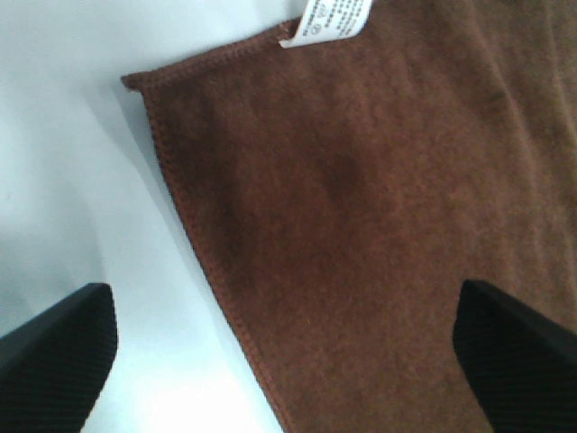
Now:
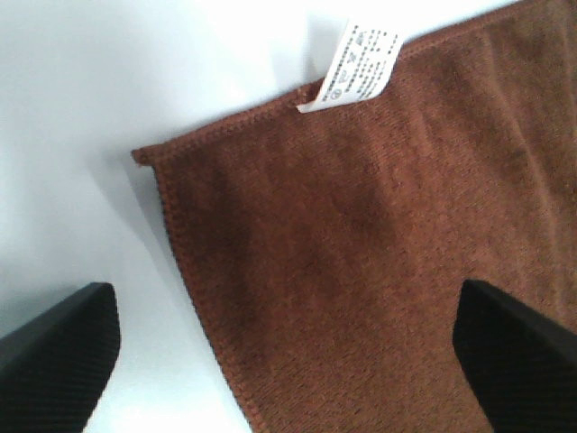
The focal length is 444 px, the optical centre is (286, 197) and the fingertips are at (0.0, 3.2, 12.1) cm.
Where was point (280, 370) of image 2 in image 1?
[267, 292]
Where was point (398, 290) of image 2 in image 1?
[379, 224]
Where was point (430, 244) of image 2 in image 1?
[410, 181]
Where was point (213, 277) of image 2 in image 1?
[202, 203]
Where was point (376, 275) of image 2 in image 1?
[358, 209]
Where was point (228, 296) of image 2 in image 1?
[217, 221]
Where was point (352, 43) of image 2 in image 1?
out of view
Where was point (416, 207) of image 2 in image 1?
[397, 145]
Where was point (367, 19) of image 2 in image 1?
out of view
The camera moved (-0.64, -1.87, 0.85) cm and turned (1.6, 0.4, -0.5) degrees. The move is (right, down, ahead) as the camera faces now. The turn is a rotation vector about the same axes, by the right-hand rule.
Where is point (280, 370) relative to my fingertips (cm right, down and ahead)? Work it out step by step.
Match in image 1: (267, 292)
Lens distortion: small
Corrected for the turn = (267, 292) rotated by (-1.6, -0.4, 0.5) degrees = (263, 305)
Parallax in y = 305 - 370 = -65 px
Pixels from centre = 305 - 197 = 108 px
Depth = (focal length * move down - pixels from centre * move ahead) / parallax = (444 * (-1.87) - 108 * 0.85) / (-65) = (-830.28 - 91.8) / (-65) = -922.08 / (-65) = 14.2 cm
Right of the camera = (x - centre x) * depth / focal length = (280 - 286) * 14.2 / 444 = -0.2 cm
Down from the camera = (y - centre y) * depth / focal length = (370 - 197) * 14.2 / 444 = 5.5 cm
From the fingertips = (right, down, depth) - fingertips = (-0.2, 5.5, 14.2) - (0.0, 3.2, 12.1) = (-0.2, 2.3, 2.1) cm
Would closing now pinch that exact spot? no
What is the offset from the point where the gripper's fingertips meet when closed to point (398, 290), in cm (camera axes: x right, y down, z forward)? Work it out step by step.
Match in image 1: (379, 224)
Lens distortion: small
Corrected for the turn = (379, 224) rotated by (-1.6, -0.4, 0.5) degrees = (376, 237)
Parallax in y = 237 - 290 = -53 px
Pixels from centre = 237 - 197 = 40 px
Depth = (focal length * move down - pixels from centre * move ahead) / parallax = (444 * (-1.87) - 40 * 0.85) / (-53) = (-830.28 - 34) / (-53) = -864.28 / (-53) = 16.3 cm
Right of the camera = (x - centre x) * depth / focal length = (398 - 286) * 16.3 / 444 = 4.1 cm
Down from the camera = (y - centre y) * depth / focal length = (290 - 197) * 16.3 / 444 = 3.4 cm
From the fingertips = (right, down, depth) - fingertips = (4.1, 3.4, 16.3) - (0.0, 3.2, 12.1) = (4.1, 0.2, 4.2) cm
Would closing now pinch that exact spot? no
